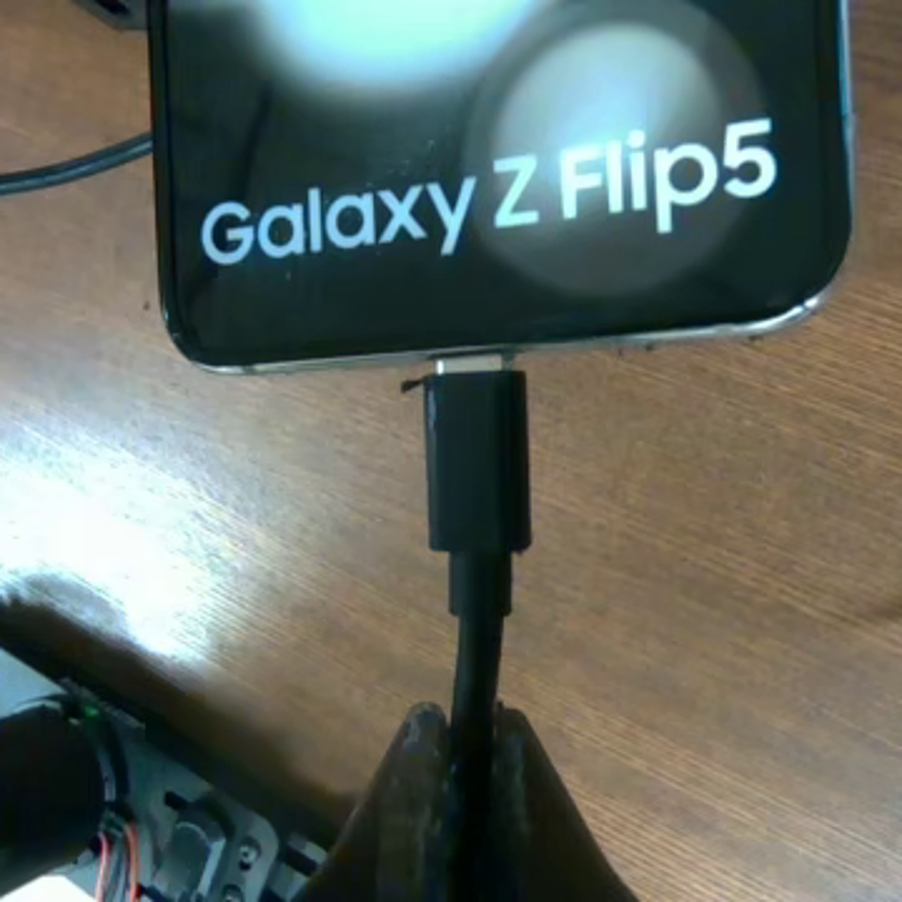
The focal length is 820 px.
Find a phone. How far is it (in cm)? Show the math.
Location: (504, 176)
Endpoints: (156, 186), (850, 186)
Span in the image = 850 - 156 = 694 px
True span: about 6.9 cm
Distance = focal length * true span / span in the image = 820 * 6.9 / 694 = 8.2 cm
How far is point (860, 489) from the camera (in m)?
0.28
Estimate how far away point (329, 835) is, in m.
0.32
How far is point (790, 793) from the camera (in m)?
0.28
